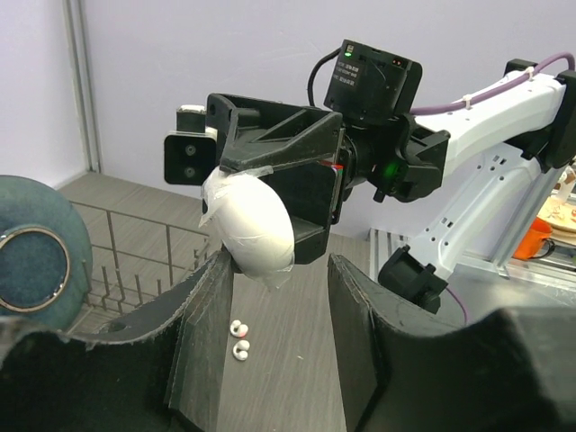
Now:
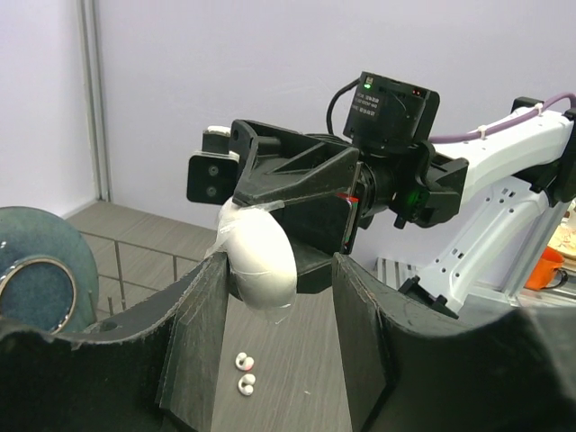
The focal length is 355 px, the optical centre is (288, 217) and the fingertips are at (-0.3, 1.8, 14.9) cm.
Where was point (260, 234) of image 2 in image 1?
[253, 198]
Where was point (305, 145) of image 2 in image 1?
[286, 114]
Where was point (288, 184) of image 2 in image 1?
[275, 150]
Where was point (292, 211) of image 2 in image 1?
[278, 181]
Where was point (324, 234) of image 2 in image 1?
[310, 204]
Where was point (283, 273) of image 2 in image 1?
[281, 236]
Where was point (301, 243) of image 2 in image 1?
[290, 214]
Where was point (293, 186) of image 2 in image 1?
[280, 151]
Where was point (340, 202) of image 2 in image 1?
[325, 170]
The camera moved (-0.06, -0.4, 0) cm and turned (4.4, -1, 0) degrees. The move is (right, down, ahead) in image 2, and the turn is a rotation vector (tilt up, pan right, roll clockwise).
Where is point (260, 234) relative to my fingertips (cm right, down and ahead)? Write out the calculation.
Match in image 1: (253, 198)
Lens distortion: small
Without the rotation = (253, 198) rotated by (-4.4, 1, 0) degrees = (259, 225)
Disparity in y = 225 - 234 = -9 px, too small to triangulate
Depth ≈ 13.6 cm
Right of the camera = (x - centre x) × depth / focal length = (260 - 288) × 13.6 / 355 = -1.1 cm
Down from the camera = (y - centre y) × depth / focal length = (234 - 217) × 13.6 / 355 = 0.7 cm
Offset = (right, down, depth) - fingertips = (-1.1, 0.7, 13.6) - (-0.3, 1.8, 14.9) = (-0.8, -1.1, -1.3) cm
Between the fingers? maybe
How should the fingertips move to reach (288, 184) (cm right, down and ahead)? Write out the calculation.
Match in image 1: (275, 150)
Lens distortion: small
Without the rotation = (275, 150) rotated by (-4.4, 1, 0) degrees = (281, 178)
Disparity in x = 281 - 288 = -7 px, too small to triangulate
Depth ≈ 16.4 cm
Right of the camera = (x - centre x) × depth / focal length = (288 - 288) × 16.4 / 355 = 0.0 cm
Down from the camera = (y - centre y) × depth / focal length = (184 - 217) × 16.4 / 355 = -1.5 cm
Offset = (right, down, depth) - fingertips = (0.0, -1.5, 16.4) - (-0.3, 1.8, 14.9) = (0.3, -3.3, 1.5) cm
Between the fingers? no
